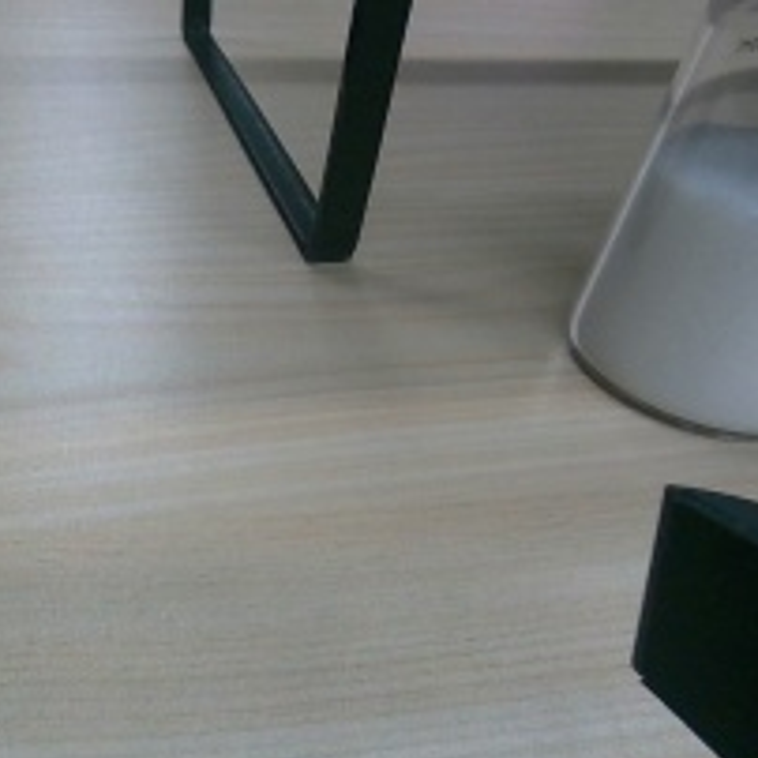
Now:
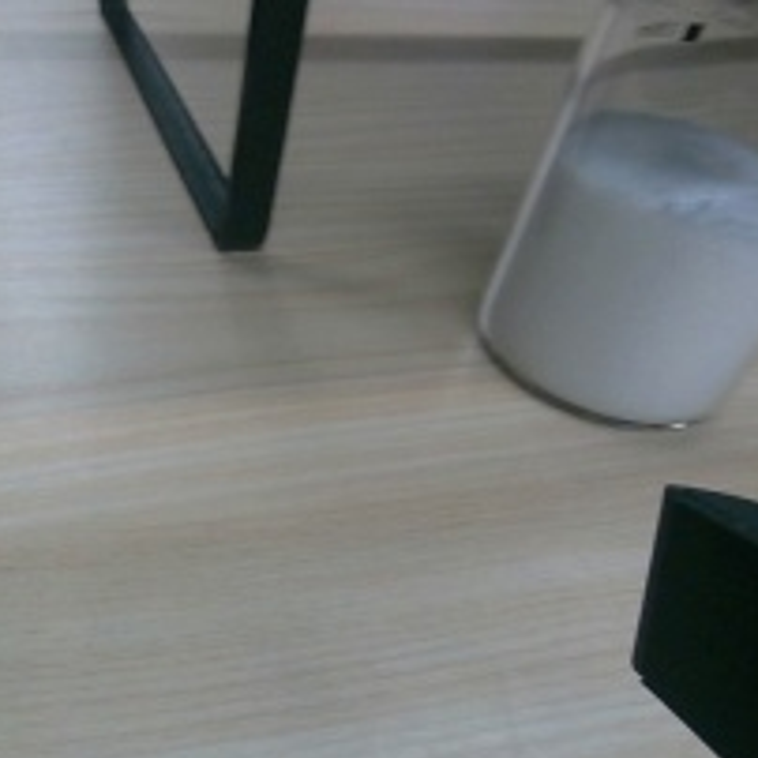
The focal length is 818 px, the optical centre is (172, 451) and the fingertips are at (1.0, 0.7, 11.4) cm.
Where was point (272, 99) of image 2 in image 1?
[368, 116]
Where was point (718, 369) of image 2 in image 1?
out of view
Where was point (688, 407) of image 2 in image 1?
out of view
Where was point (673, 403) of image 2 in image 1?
out of view
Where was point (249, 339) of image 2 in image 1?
[336, 346]
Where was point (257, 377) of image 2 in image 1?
[343, 381]
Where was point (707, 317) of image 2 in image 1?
out of view
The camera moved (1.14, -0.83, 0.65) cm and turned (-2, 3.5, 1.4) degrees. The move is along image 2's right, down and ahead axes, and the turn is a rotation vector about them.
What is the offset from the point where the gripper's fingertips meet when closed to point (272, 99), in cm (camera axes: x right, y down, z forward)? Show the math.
Match in image 1: (368, 116)
Lens distortion: small
With the camera's turn undone = (368, 116) rotated by (2, -3.5, -1.4) degrees = (310, 82)
Shift in x = 310 − 272 = 38 px
Pixels from centre = 310 − 172 = 138 px
Depth = (focal length × move right − pixels from centre × move ahead) / shift = (818 × 1.14 − 138 × 0.65) / 38 = (932.52 − 89.7) / 38 = 842.82 / 38 = 22.2 cm
Right of the camera = (x − centre x) × depth / focal length = (272 − 172) × 22.2 / 818 = 2.7 cm
Down from the camera = (y − centre y) × depth / focal length = (99 − 451) × 22.2 / 818 = -9.6 cm
Offset = (right, down, depth) − fingertips = (2.7, -9.6, 22.2) − (1.0, 0.7, 11.4) = (1.7, -10.3, 10.8) cm
Between the fingers? no
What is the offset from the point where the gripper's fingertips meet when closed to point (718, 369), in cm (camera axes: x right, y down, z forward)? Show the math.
Match in image 1: out of view, so can't triangulate
Depth ≈ 20.4 cm
Right of the camera ≈ 13.8 cm
Down from the camera ≈ -2.1 cm
Offset = (right, down, depth) − fingertips = (13.8, -2.1, 20.4) − (1.0, 0.7, 11.4) = (12.8, -2.8, 9.0) cm
Between the fingers? no
